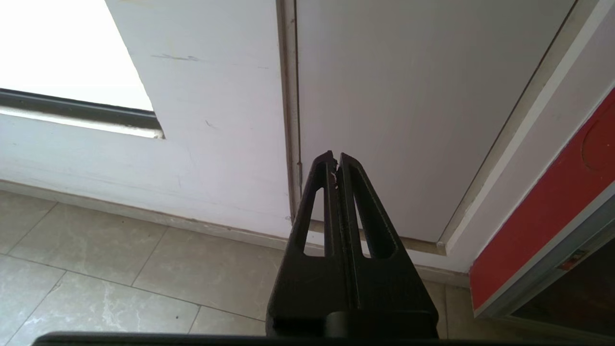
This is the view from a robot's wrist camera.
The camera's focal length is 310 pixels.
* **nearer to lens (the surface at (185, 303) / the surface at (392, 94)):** The surface at (392, 94).
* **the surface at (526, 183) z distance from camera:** 769 mm.
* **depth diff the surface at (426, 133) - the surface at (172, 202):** -444 mm.
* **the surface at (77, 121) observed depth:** 1017 mm.
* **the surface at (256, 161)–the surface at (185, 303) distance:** 605 mm.
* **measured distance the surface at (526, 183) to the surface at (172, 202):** 1159 mm.
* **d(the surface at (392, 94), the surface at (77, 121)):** 993 mm.
